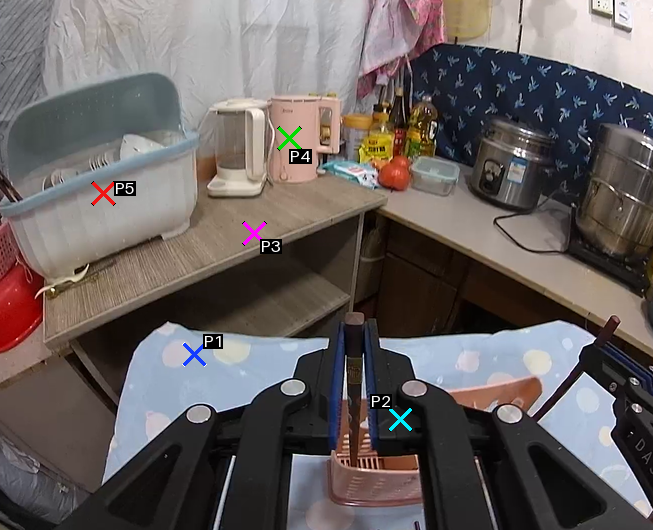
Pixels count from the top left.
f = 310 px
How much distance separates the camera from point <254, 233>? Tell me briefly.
Roughly 585 mm from the viewpoint.
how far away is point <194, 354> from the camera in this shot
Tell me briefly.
384 mm.
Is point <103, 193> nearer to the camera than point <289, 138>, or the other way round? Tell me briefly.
Point <103, 193>, it seems.
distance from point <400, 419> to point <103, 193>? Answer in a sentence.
I get 519 mm.
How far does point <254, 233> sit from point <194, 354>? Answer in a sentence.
They're about 274 mm apart.
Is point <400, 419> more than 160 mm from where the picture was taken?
Nope
